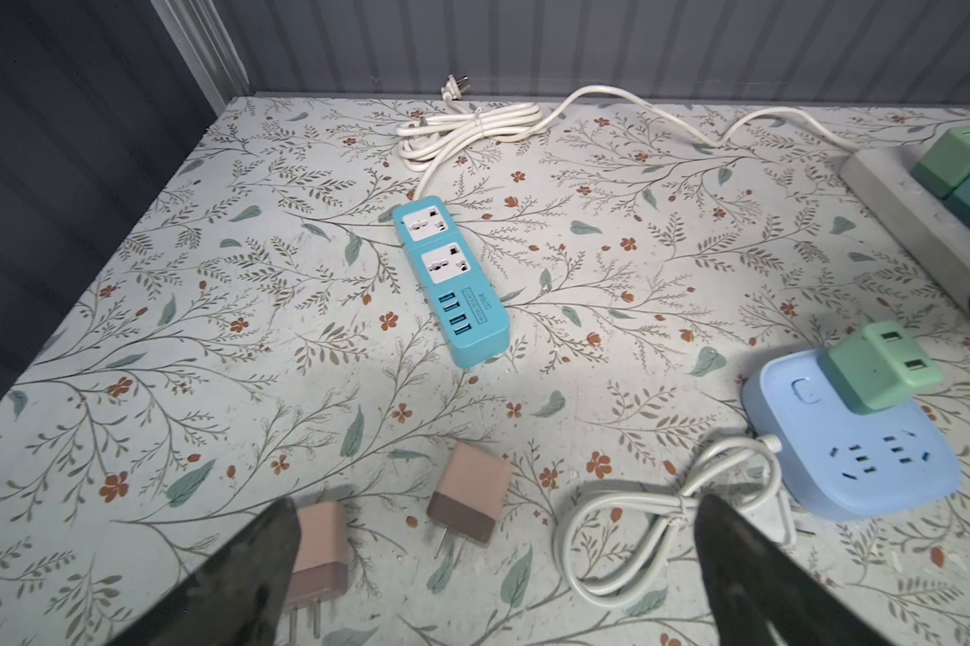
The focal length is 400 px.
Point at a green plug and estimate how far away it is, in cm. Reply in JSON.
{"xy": [879, 369], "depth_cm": 24.1}
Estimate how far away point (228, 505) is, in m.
0.26
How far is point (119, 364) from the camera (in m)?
0.32
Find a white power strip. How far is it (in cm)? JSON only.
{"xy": [950, 251], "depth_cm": 34.4}
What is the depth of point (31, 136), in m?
0.35
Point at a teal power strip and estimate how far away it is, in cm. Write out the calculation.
Position in the image: (461, 297)
Edge pixels: (423, 292), (479, 267)
Size in the image = sqrt((479 - 423)^2 + (292 - 267)^2) = 61 px
True size ≈ 5.0 cm
Distance = focal length * true size / size in the image = 400 * 5.0 / 61 = 32.8 cm
